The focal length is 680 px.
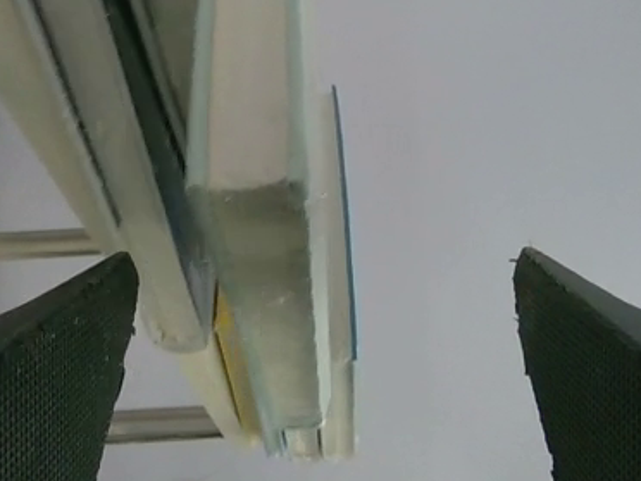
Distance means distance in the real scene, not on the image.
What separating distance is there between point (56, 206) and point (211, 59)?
724 millimetres

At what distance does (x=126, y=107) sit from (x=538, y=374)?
0.333ft

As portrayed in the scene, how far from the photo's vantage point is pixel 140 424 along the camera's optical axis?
51.2 centimetres

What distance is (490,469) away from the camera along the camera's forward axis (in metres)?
0.844

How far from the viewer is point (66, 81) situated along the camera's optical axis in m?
0.142

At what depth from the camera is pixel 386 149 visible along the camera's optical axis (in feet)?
2.573

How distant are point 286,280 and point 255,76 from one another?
1.49 inches

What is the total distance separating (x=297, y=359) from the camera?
0.158 m

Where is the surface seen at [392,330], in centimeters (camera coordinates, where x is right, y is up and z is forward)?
(8.5, -10.5, 81.6)

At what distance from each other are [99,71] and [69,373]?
0.063m

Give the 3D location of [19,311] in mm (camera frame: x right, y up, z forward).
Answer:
(-47, -11, 107)

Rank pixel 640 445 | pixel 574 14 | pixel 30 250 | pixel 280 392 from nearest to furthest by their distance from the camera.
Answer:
pixel 640 445 < pixel 280 392 < pixel 30 250 < pixel 574 14

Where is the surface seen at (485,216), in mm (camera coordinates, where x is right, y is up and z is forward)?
(195, 30, 799)

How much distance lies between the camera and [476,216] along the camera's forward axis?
799 millimetres

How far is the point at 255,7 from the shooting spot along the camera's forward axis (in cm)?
10.9

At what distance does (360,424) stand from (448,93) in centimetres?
40.9

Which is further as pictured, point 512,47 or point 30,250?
point 512,47

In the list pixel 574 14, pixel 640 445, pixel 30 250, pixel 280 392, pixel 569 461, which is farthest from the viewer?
pixel 574 14

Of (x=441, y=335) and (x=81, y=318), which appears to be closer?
(x=81, y=318)

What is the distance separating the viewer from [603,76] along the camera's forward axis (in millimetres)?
778

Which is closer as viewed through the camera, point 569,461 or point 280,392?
point 569,461

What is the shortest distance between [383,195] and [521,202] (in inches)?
6.50

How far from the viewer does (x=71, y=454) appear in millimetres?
115
